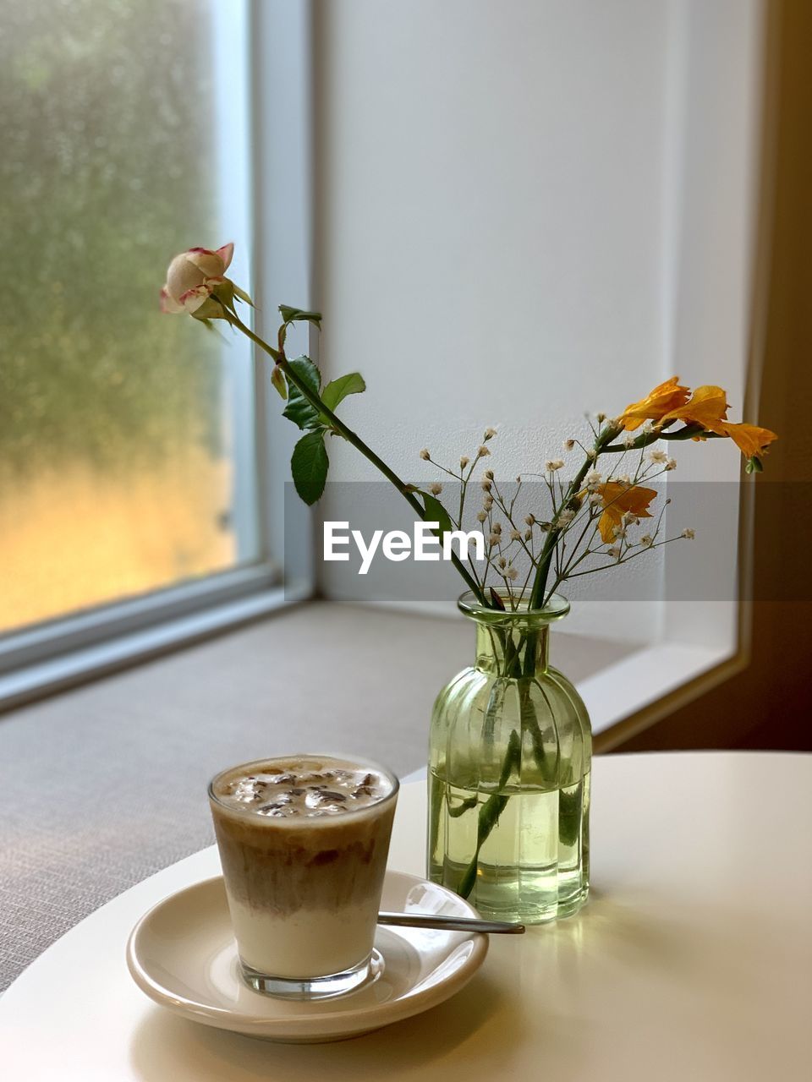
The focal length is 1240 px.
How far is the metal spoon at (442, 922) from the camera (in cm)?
70.2
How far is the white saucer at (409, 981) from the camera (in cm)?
67.5
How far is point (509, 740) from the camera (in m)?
0.765
